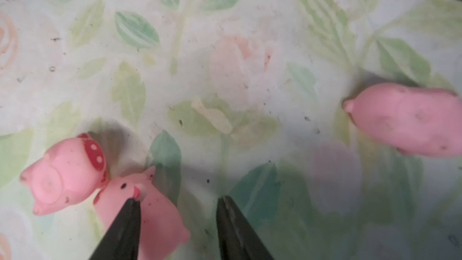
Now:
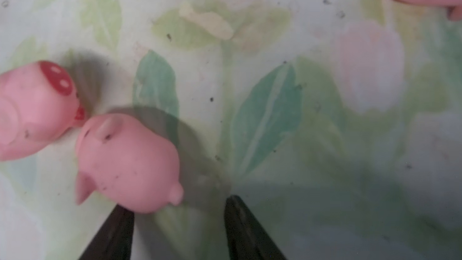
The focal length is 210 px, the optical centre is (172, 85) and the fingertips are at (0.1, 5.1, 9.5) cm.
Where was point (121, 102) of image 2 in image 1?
[134, 168]
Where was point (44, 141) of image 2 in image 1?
[76, 203]
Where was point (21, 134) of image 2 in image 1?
[62, 198]
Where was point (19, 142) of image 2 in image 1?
[58, 204]
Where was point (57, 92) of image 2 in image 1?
[94, 169]
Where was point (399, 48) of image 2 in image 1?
[358, 166]
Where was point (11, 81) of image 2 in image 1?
[60, 155]
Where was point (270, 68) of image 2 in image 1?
[257, 164]
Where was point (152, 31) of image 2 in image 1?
[168, 115]
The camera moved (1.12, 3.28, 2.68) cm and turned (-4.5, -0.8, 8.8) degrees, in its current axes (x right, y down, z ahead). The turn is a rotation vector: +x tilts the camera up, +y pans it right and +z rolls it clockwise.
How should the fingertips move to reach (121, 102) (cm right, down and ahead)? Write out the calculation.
In image 1: (134, 168)
Lens distortion: small, but non-square pixels can throw off triangulation
Depth ≈ 10.5 cm
Right of the camera = (x - centre x) × depth / focal length = (121 - 172) × 10.5 / 210 = -2.5 cm
Down from the camera = (y - centre y) × depth / focal length = (102 - 85) × 10.5 / 210 = 0.8 cm
From the fingertips = (right, down, depth) - fingertips = (-2.5, 0.8, 10.5) - (0.1, 5.1, 9.5) = (-2.6, -4.3, 1.0) cm
Between the fingers? no
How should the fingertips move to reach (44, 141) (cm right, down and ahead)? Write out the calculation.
In image 1: (76, 203)
Lens distortion: small
Corrected for the turn = (76, 203) rotated by (4.5, 0.8, -8.8) degrees = (100, 194)
Parallax in x = 100 - 44 = 56 px
Pixels from centre = 100 - 172 = -72 px
Depth = (focal length × move right - pixels from centre × move ahead) / parallax = (210 × 1.12 - (-72) × 2.68) / 56 = (235.2 - (-192.96)) / 56 = 428.16 / 56 = 7.6 cm
Right of the camera = (x - centre x) × depth / focal length = (44 - 172) × 7.6 / 210 = -4.6 cm
Down from the camera = (y - centre y) × depth / focal length = (141 - 85) × 7.6 / 210 = 2.0 cm
From the fingertips = (right, down, depth) - fingertips = (-4.6, 2.0, 7.6) - (0.1, 5.1, 9.5) = (-4.7, -3.1, -1.9) cm
Between the fingers? no
